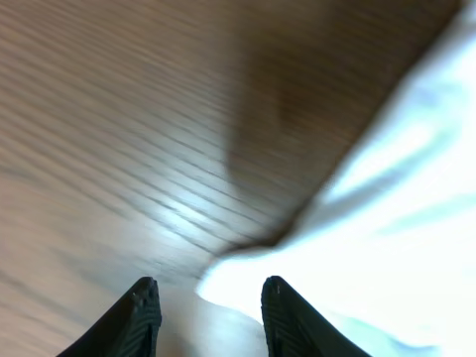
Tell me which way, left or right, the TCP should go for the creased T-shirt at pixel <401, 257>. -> Confirmed: right.
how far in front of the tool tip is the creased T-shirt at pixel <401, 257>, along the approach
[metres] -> Close to 0.05 m.
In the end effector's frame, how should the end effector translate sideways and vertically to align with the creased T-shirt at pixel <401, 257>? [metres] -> You'd move 0.09 m to the right and 0.03 m down.
